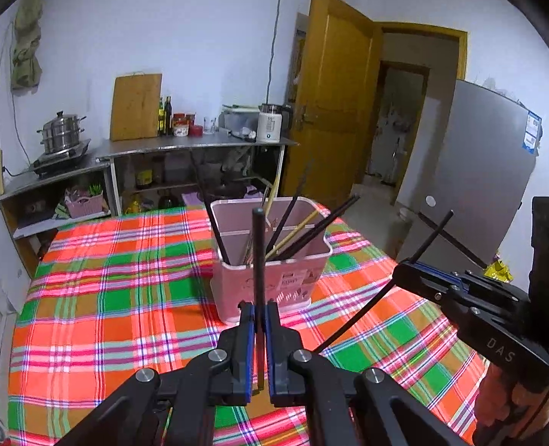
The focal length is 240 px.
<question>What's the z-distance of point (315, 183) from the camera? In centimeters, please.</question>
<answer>Seen from the camera, point (315, 183) lies at a depth of 185.9 centimeters.</answer>
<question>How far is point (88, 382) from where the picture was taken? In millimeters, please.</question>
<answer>The distance from the camera to point (88, 382) is 164 millimeters.</answer>
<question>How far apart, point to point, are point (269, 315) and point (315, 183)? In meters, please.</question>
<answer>As the crow flies, point (269, 315) to point (315, 183) is 1.824 meters.</answer>
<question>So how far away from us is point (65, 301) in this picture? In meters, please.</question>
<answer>Along the camera's viewing axis, point (65, 301) is 0.247 meters out.</answer>
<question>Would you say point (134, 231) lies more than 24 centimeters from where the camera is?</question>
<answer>yes</answer>
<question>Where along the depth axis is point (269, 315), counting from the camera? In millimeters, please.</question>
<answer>The z-distance from the camera to point (269, 315) is 103 millimeters.</answer>
